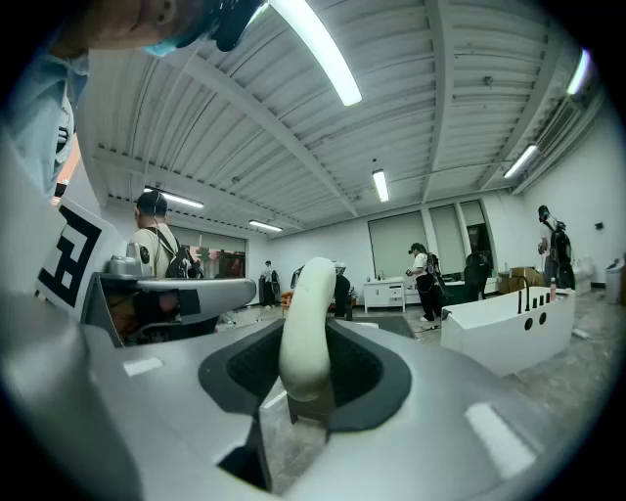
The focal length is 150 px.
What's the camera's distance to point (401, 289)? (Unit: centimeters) Roughly 307.5 cm.
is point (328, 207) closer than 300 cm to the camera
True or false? False
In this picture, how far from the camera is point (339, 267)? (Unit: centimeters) Around 243.8 cm.
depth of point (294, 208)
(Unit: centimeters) I'd estimate 386.2 cm.
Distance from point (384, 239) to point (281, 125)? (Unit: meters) ~3.731 m
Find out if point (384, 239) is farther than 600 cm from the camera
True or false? False
